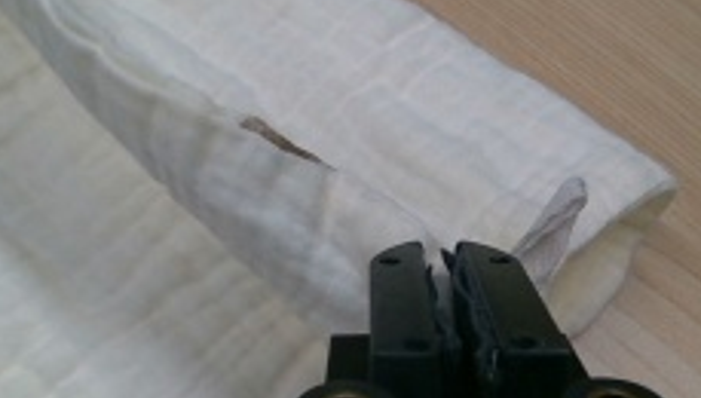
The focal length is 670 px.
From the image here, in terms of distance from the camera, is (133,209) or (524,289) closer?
(524,289)

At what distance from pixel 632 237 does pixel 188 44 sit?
13.5cm

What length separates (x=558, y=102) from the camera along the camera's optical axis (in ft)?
0.618

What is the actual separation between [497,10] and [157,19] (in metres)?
0.105

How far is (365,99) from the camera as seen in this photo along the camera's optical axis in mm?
190

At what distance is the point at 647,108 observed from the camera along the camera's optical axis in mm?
199

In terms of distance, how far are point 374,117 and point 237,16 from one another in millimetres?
55

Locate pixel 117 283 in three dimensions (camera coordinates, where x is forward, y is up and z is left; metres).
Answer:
(0.156, -0.020, 0.054)

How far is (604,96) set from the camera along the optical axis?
0.200m

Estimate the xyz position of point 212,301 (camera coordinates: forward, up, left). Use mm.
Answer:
(155, -24, 32)

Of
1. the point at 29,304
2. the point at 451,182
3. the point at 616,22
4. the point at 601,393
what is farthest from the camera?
the point at 616,22

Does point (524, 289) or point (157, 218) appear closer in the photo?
point (524, 289)

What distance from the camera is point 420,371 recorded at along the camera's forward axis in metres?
0.075

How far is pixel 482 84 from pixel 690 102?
67 millimetres

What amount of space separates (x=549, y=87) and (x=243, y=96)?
0.296 feet

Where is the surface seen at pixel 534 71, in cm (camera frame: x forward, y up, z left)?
(20.3, 3.8, -5.6)

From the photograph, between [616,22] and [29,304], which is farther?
[616,22]

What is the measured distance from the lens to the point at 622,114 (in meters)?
0.197

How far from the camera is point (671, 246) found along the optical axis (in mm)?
173

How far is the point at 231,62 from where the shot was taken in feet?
0.644

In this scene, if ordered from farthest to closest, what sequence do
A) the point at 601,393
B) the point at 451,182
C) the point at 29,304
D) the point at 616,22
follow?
the point at 616,22, the point at 451,182, the point at 29,304, the point at 601,393

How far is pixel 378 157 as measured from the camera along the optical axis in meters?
0.181

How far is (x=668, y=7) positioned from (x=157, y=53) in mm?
166
